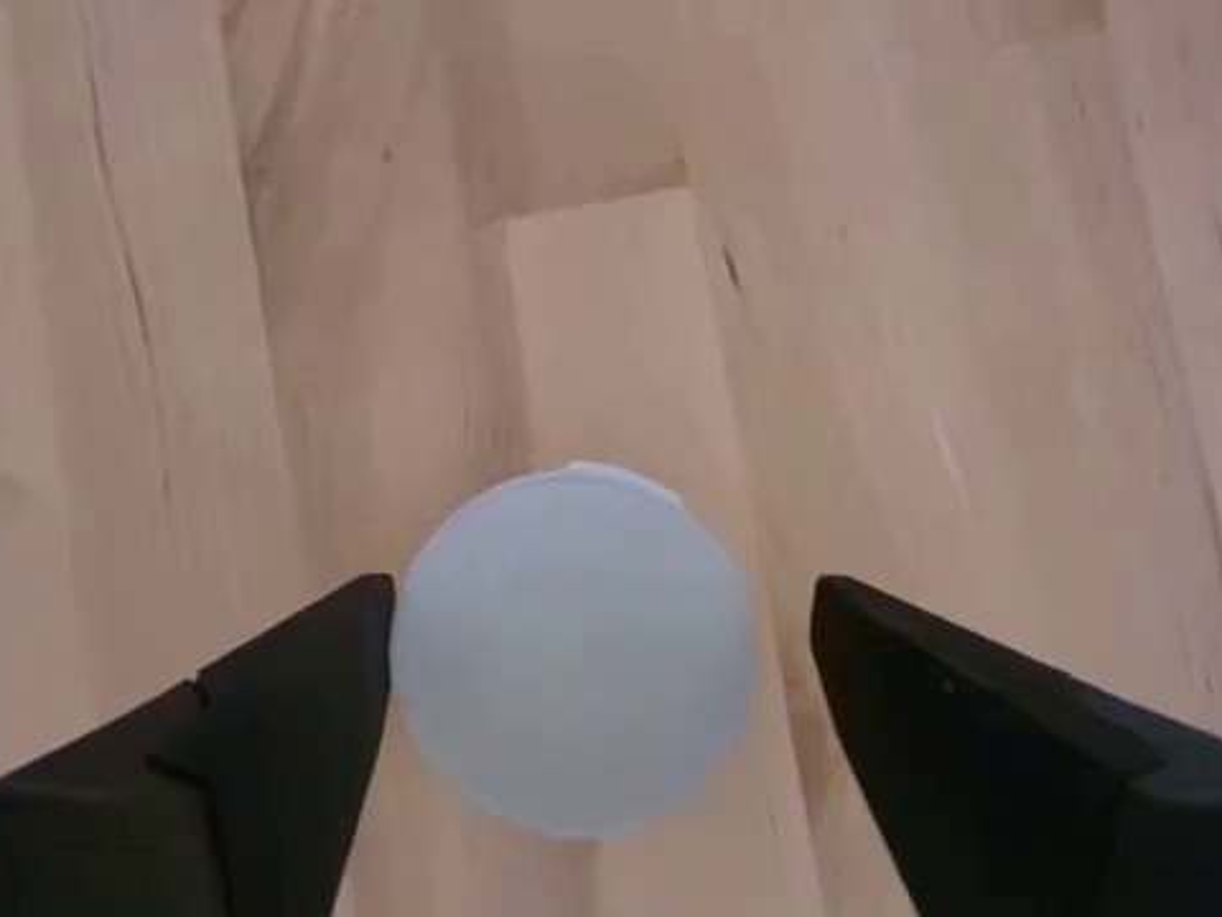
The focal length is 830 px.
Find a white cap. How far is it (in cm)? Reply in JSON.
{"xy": [576, 648], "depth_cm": 9.9}
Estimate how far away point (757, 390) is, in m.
0.17
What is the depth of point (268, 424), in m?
0.17
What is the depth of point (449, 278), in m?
0.17
